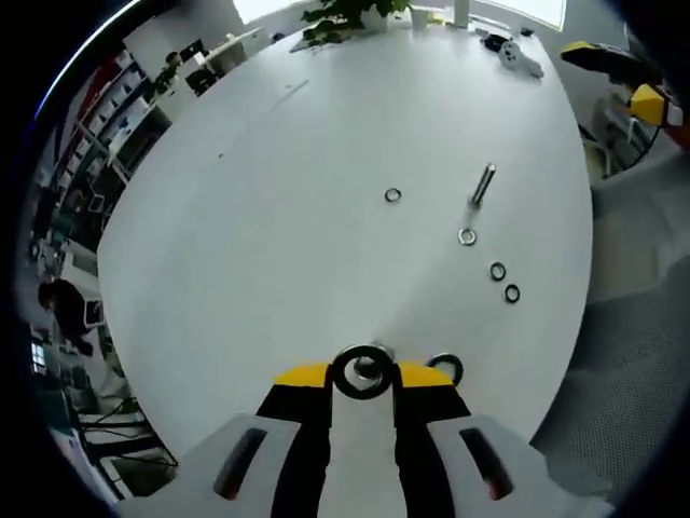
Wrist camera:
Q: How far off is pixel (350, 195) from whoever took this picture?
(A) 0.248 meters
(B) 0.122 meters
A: A
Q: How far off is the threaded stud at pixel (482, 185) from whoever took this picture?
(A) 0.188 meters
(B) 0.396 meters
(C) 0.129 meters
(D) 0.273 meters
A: A
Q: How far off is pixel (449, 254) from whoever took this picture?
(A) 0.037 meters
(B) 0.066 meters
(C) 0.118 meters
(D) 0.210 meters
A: D
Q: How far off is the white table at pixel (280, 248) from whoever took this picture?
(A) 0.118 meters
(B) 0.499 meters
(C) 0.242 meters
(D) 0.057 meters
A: C
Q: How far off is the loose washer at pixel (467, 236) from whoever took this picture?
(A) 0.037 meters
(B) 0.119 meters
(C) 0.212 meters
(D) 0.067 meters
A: C
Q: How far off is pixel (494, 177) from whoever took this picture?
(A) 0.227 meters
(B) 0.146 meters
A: A
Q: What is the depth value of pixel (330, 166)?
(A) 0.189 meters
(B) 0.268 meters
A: B
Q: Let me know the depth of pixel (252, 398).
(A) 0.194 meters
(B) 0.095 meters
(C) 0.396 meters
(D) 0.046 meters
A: A
